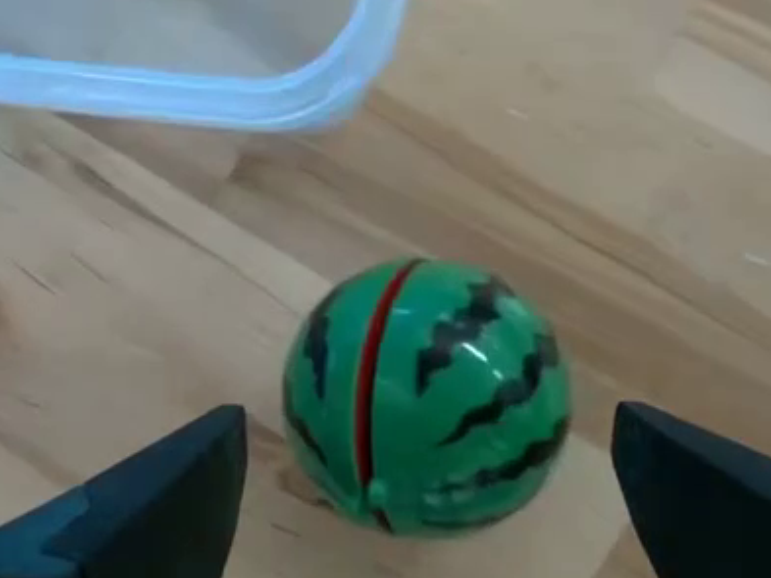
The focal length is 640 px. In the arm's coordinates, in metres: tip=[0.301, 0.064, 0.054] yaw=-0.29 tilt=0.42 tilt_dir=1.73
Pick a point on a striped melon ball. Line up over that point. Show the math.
Striped melon ball: pixel (422, 392)
Spot straight below the gripper: (438, 423)
Error right in the image ~ -0.003 m
Error up in the image ~ 0.005 m
Image right, in the arm's axes = (cos(yaw), sin(yaw)) = (cos(-0.29), sin(-0.29)) = (0.958, -0.286)
Image up, in the arm's axes = (-sin(yaw), cos(yaw)) = (0.286, 0.958)
Move = error right * image right + error up * image up = -0.003 * (0.958, -0.286) + 0.005 * (0.286, 0.958) = (-0.001, 0.006) m
Goal = tip + move = (0.301, 0.064) + (-0.001, 0.006) = (0.300, 0.070) m
Distance to move = sqrt((-0.001)**2 + 0.006**2) = 0.006 m
Lined up before moving (within 0.02 m)? 0.006 < 0.02, so yes
